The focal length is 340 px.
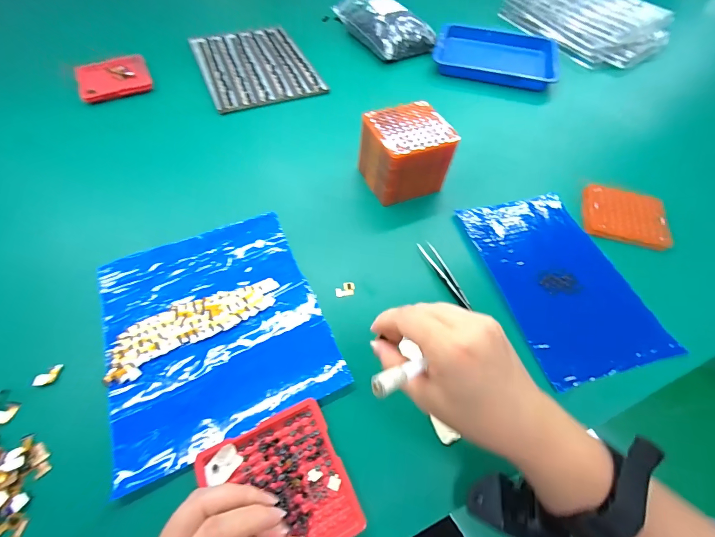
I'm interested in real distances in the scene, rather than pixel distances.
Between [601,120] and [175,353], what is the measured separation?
69.6cm

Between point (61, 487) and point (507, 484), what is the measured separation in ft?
1.085

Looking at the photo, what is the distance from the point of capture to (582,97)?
604 mm

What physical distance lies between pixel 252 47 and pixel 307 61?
0.379 feet

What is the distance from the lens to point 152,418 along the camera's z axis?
289mm

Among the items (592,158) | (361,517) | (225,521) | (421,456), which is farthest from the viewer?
(592,158)

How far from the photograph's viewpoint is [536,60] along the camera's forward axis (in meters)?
0.642

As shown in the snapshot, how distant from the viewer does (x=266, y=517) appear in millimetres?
191

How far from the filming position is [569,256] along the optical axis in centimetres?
39.5

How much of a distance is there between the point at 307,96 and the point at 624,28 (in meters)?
0.615

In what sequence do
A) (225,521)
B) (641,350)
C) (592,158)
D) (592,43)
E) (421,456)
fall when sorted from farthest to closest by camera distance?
(592,43)
(592,158)
(641,350)
(421,456)
(225,521)

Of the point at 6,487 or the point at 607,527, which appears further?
the point at 6,487

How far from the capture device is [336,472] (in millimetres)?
262

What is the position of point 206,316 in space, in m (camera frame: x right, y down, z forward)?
(-0.149, 0.047, 0.333)

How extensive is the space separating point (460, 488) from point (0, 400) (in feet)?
1.262

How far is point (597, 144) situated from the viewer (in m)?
0.526

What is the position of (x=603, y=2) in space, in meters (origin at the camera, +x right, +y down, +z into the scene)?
(0.498, -0.538, 0.686)

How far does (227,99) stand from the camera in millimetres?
535

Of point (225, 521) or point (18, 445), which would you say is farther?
point (18, 445)

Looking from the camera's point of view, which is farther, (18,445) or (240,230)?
(240,230)

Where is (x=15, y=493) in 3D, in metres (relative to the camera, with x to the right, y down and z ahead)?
(-0.249, 0.164, 0.247)

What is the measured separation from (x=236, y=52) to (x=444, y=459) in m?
0.714

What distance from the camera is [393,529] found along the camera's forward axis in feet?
0.813
